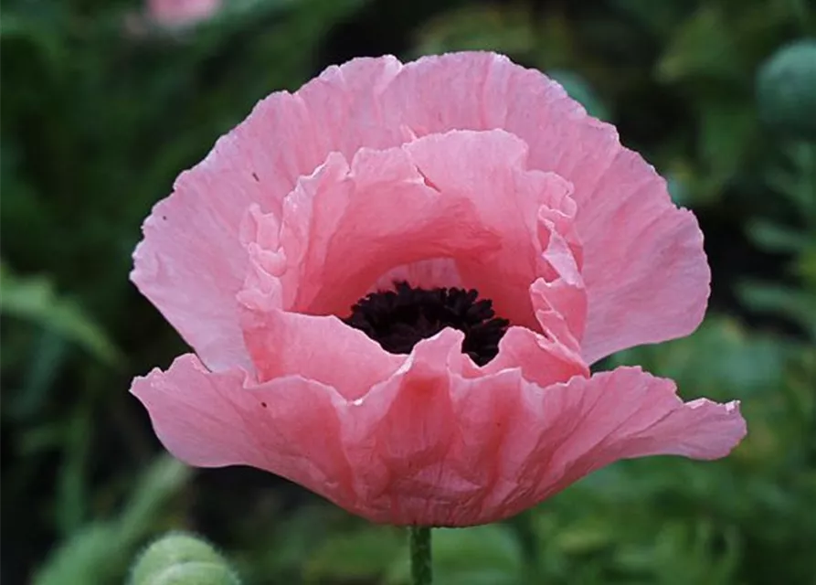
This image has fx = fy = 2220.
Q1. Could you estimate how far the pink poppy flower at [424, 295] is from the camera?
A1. It's about 42.2 centimetres away.

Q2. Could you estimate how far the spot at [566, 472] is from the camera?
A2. It's about 38.0 centimetres away.

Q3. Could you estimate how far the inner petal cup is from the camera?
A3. It's about 40.9 centimetres away.

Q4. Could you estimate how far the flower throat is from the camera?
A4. It's about 41.7 centimetres away.

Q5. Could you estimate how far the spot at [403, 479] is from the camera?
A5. It's about 37.2 centimetres away.

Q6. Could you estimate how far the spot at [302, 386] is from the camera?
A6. It's about 35.9 centimetres away.

